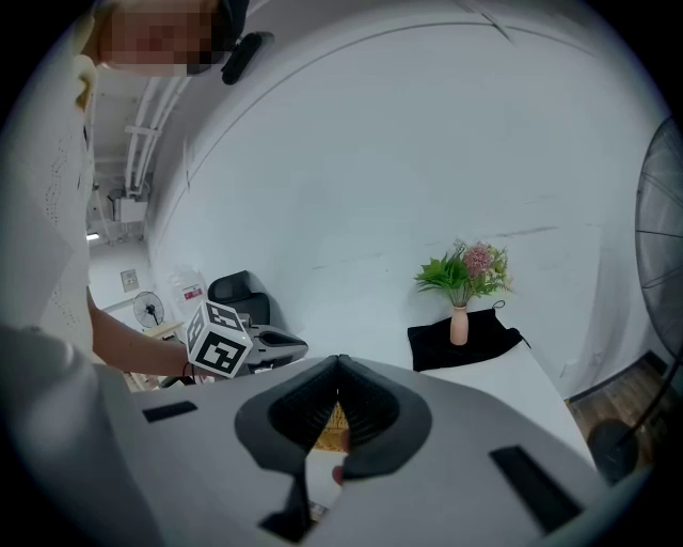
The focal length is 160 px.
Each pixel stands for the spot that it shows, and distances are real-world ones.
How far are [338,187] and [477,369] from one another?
74.5cm

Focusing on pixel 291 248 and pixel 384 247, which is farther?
pixel 291 248

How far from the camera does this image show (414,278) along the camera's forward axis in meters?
0.506

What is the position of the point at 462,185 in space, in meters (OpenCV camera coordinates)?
(0.403, -0.297, 0.418)

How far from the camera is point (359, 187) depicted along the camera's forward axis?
0.557 metres

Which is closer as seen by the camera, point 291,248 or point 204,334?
point 204,334

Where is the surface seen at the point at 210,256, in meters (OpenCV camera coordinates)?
(-1.023, -0.143, 1.064)

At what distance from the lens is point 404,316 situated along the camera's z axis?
0.601 metres

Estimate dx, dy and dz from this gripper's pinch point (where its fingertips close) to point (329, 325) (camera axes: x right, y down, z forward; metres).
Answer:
(-0.048, 0.188, 0.645)

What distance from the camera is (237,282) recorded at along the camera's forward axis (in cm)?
86.7

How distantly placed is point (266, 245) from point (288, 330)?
1.611 feet

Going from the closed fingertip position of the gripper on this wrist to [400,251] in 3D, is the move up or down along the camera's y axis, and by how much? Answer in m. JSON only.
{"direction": "up", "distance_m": 0.137}

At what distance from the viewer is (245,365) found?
0.201 m

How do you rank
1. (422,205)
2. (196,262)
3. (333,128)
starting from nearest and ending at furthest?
(422,205), (333,128), (196,262)

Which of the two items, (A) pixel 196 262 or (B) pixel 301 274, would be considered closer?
(B) pixel 301 274

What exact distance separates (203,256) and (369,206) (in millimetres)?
1396

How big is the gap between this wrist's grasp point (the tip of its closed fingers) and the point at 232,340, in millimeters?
149

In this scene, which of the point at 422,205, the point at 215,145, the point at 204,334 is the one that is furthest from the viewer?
the point at 215,145

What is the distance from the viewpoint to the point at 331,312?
0.730 m

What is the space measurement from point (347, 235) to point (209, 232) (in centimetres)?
111.1

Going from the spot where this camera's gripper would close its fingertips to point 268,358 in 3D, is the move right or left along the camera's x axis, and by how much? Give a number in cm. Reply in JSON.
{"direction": "left", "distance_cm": 10.6}

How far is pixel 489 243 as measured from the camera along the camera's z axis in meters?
0.422

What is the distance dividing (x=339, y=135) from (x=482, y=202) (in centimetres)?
58.6

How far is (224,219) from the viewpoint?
2.965 ft

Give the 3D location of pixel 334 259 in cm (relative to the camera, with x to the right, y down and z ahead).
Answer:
(-2.6, -6.6, 66.3)

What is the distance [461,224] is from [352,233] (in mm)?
389

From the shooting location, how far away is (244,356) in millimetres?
185
